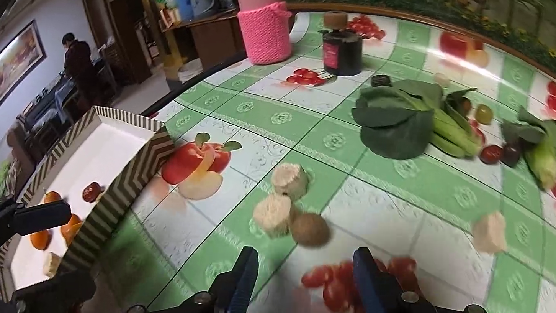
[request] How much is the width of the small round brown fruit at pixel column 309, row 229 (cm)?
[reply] 2.4 cm
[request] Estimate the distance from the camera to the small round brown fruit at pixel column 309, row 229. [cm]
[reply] 13.9 cm
